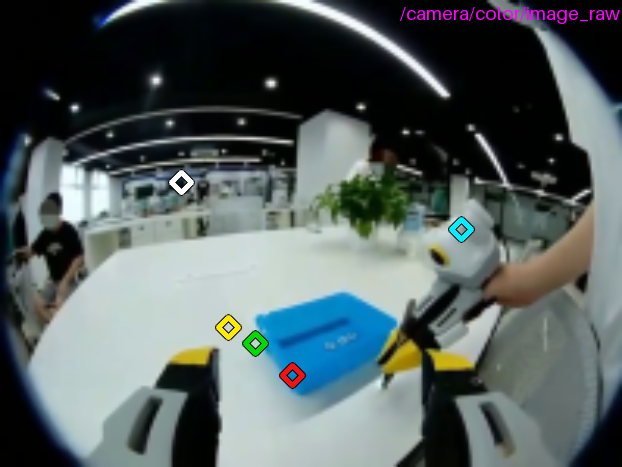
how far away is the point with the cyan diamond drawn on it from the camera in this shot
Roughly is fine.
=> 165 mm
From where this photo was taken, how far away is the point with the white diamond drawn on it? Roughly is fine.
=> 4104 mm
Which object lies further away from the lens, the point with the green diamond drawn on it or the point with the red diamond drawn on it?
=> the point with the green diamond drawn on it
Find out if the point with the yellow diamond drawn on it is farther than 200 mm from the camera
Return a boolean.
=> true
